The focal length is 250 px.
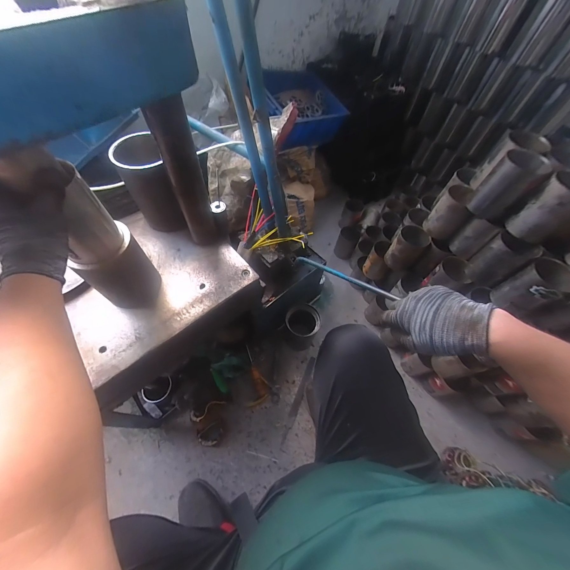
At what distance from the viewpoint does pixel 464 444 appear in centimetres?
81.0

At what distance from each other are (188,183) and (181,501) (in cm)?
83.3

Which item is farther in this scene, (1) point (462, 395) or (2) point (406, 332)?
(1) point (462, 395)

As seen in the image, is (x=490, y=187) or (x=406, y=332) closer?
(x=406, y=332)

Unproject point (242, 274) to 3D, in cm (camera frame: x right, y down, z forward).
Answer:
(-10.2, -2.4, 59.6)

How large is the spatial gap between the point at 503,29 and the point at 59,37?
1395mm

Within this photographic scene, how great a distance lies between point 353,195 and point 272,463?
134.2cm

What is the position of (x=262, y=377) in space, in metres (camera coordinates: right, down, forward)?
(-0.080, 0.331, 0.891)

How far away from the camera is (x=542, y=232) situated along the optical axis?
0.59m

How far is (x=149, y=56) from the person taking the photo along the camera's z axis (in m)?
0.30

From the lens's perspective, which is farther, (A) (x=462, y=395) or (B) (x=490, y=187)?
(A) (x=462, y=395)

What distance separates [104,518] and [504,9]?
63.97 inches

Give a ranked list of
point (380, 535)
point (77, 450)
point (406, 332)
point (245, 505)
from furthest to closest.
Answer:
point (245, 505)
point (406, 332)
point (380, 535)
point (77, 450)

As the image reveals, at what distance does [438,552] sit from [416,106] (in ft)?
5.16

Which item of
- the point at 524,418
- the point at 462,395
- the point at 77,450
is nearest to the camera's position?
the point at 77,450

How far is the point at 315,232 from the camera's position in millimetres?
1273

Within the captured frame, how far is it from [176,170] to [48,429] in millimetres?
428

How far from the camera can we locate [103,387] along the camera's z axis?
52.7 cm

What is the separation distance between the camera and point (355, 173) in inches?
54.00

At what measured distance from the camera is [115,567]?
186 mm

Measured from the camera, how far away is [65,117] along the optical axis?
0.870ft

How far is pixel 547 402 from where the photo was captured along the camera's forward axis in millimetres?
311

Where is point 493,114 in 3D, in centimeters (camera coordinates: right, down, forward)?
(88.7, -72.6, 105.7)
